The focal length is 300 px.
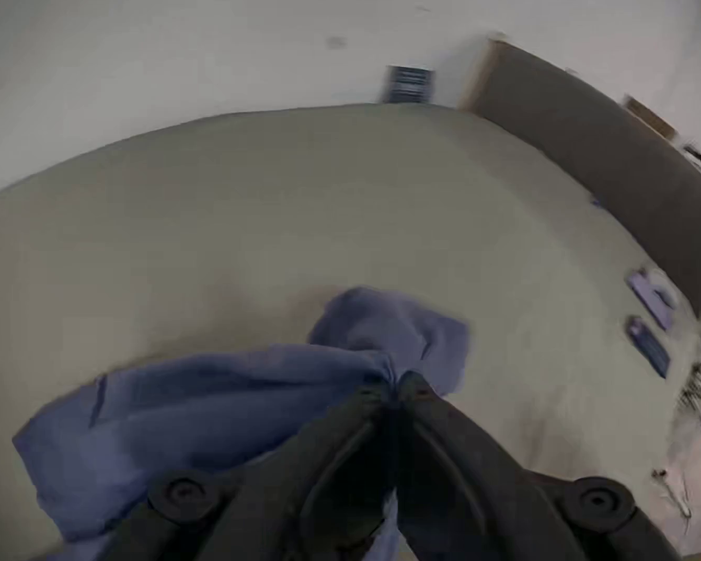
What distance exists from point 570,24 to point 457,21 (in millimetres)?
759

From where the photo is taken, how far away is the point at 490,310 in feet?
1.285

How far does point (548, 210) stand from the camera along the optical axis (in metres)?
0.567

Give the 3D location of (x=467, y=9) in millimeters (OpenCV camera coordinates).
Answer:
(354, -910, 654)

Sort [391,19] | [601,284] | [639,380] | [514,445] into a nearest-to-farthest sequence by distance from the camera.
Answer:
[514,445], [639,380], [601,284], [391,19]

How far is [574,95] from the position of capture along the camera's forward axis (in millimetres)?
573

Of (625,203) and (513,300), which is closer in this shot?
(513,300)

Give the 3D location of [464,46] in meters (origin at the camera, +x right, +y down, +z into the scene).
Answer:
(0.378, -0.837, 0.777)

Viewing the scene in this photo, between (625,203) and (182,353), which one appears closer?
(182,353)

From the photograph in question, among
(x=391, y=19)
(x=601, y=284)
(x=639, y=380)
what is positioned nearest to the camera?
(x=639, y=380)

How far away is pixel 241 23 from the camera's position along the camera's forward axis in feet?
1.653

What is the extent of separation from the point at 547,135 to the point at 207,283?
37.56 inches

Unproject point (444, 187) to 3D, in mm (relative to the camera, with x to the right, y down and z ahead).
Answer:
(190, -190, 564)

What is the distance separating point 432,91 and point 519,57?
346mm

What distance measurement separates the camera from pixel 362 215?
476 mm

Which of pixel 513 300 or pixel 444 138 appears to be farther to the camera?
pixel 444 138

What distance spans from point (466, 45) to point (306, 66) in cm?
59.8

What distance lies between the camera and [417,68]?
0.808 metres

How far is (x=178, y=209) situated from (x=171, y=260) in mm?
107

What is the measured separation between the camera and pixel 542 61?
618mm

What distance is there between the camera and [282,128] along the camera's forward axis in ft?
2.085

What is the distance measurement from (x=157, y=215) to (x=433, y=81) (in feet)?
3.197

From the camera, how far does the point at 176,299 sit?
1.104ft
